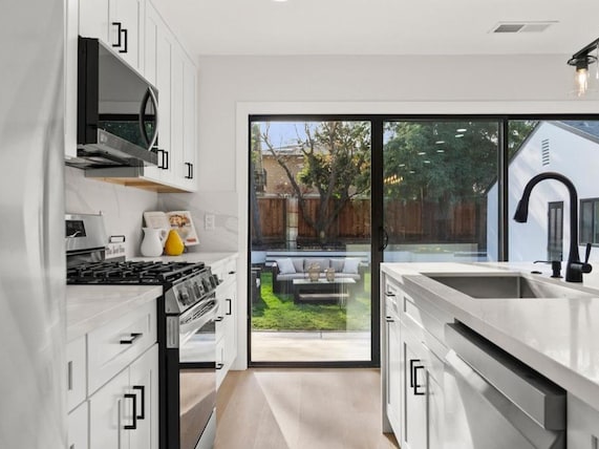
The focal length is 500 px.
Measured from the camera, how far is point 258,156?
4.15 m

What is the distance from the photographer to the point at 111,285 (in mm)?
1874

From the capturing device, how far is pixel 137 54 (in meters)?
2.64

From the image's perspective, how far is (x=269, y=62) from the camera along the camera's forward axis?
4.01m

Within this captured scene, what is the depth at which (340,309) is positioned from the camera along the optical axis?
4145 millimetres

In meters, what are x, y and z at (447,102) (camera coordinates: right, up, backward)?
(1.18, 0.97, -3.99)

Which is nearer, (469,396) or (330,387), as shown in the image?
(469,396)

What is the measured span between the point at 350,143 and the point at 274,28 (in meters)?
1.13

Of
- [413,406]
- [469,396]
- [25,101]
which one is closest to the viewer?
[25,101]

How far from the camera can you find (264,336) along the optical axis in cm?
413

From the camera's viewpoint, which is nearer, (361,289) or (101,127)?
(101,127)

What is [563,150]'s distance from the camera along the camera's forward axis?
411 centimetres

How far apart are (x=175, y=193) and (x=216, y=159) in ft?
1.38

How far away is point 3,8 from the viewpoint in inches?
14.2

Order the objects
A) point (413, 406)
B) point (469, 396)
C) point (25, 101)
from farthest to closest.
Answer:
1. point (413, 406)
2. point (469, 396)
3. point (25, 101)

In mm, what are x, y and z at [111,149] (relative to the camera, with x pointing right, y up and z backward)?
(-758, 303, -2037)

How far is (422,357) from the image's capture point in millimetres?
1845

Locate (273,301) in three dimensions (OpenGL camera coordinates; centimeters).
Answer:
(-22, -63, -414)

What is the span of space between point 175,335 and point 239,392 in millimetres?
1631

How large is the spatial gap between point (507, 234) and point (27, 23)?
4.15m

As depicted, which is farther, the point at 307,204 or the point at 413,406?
the point at 307,204

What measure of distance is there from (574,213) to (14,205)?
187 centimetres

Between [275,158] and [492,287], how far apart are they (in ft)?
7.68
